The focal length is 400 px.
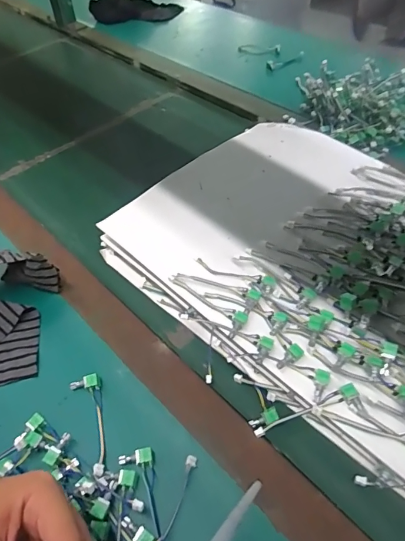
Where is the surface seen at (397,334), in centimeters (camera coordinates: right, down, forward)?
(18.5, 6.1, 38.7)

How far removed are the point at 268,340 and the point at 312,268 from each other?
0.324ft

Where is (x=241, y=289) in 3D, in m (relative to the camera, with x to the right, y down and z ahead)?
(0.040, 0.020, 0.415)

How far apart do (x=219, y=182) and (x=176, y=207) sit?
7.4 cm

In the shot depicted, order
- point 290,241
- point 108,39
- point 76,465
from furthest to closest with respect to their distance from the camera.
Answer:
point 108,39 > point 290,241 > point 76,465

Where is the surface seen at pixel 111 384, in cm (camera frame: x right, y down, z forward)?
(-9.0, 11.2, 39.4)

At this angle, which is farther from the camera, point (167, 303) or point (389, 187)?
point (389, 187)

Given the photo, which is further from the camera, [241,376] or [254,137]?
[254,137]

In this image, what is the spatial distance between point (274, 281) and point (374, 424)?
0.16 metres

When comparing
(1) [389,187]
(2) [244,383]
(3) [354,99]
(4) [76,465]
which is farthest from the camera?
(3) [354,99]

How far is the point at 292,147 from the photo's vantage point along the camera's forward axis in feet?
1.93

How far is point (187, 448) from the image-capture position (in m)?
0.35

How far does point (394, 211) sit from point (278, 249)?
5.97 inches

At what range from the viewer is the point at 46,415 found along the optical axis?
1.238 feet

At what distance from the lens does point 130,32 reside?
1.02 metres

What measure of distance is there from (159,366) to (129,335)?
5.4 cm

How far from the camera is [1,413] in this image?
1.245 ft

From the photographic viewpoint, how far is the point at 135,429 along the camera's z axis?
1.191 feet

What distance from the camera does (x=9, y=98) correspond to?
838 mm

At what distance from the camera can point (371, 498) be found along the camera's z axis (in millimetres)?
349

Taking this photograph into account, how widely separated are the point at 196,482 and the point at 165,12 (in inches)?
45.15

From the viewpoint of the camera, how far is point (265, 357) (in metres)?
0.38

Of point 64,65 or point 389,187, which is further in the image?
point 64,65
